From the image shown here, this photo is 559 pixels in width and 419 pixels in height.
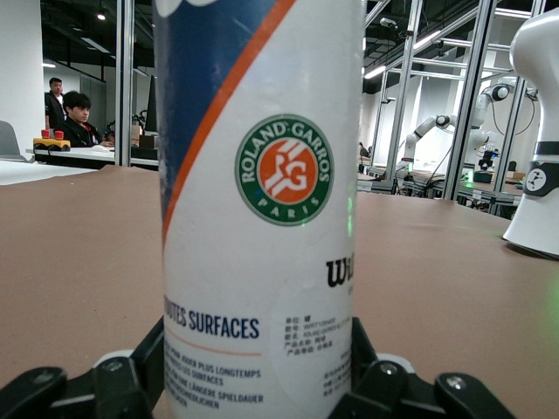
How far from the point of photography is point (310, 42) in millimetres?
98

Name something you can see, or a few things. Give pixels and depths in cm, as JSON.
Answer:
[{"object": "can", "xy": [263, 219], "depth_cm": 10.1}]

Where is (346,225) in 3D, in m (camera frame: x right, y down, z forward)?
(0.021, 0.004, 0.113)

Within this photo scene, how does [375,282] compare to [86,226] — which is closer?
[375,282]

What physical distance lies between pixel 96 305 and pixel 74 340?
1.89 inches

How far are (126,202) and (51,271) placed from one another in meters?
0.348

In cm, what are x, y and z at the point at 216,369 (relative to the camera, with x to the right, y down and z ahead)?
(-2.1, 4.9, 10.6)

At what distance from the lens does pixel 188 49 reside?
3.85 inches

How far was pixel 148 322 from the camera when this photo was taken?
0.244 m

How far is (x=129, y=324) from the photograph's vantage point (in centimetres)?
23.9

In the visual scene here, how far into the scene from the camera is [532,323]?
1.006 feet

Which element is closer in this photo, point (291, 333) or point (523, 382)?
point (291, 333)

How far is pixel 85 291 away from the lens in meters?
0.281

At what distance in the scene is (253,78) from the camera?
96 mm

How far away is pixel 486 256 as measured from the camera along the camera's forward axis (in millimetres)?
522

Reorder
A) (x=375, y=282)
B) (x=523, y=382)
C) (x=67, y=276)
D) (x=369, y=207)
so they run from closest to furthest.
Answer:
1. (x=523, y=382)
2. (x=67, y=276)
3. (x=375, y=282)
4. (x=369, y=207)

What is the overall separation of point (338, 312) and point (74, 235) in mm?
416

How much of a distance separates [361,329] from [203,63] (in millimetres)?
116
